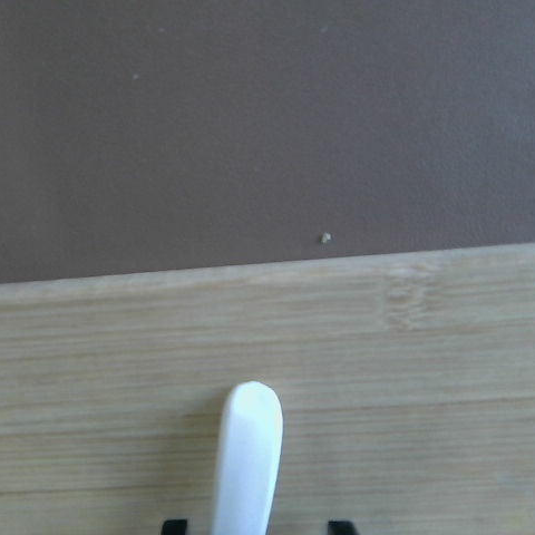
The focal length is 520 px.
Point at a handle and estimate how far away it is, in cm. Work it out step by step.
Position in the image: (245, 468)
Edge pixels: (218, 456), (279, 461)
Span in pixels = √((279 - 218)² + (461 - 456)²) = 61 px
Actual span ≈ 1.7 cm
Distance from the camera = focal length × actual span / span in pixels = 520 × 1.7 / 61 = 14.5 cm
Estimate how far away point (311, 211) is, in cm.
15.8
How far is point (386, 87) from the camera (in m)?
0.150
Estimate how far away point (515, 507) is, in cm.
15.3
